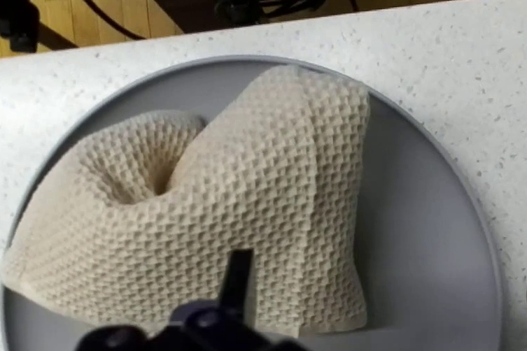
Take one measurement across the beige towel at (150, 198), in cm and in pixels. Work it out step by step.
True size ≈ 15.7 cm
Opposite edges: (32, 197), (356, 202)
Apparent size = √((356 - 32)² + (202 - 197)²) = 324 px
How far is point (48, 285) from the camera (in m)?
0.25
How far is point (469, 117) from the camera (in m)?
0.28
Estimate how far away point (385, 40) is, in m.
0.29
